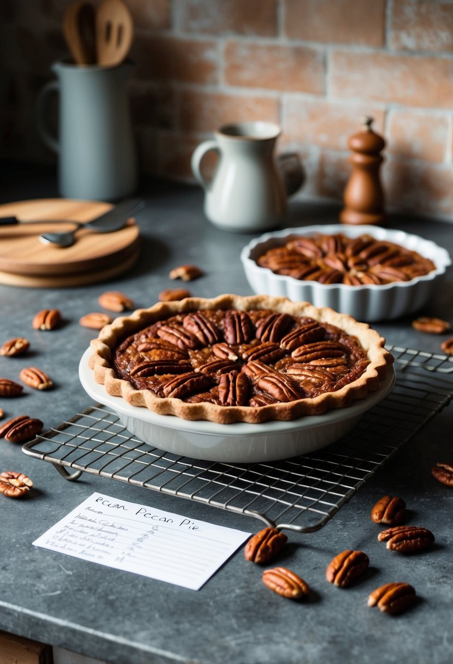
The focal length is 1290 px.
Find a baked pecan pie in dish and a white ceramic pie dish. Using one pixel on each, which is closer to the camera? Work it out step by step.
Baked pecan pie in dish: at (237, 359), depth: about 110.4 cm
White ceramic pie dish: at (233, 433), depth: about 98.0 cm
Compare the depths: 98.0 < 110.4
Closer: white ceramic pie dish
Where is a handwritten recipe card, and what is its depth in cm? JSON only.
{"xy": [142, 541], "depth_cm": 97.2}
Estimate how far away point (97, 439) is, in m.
1.084
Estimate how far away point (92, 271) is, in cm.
145.8
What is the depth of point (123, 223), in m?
1.540
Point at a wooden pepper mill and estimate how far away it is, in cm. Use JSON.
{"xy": [364, 178], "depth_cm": 156.7}
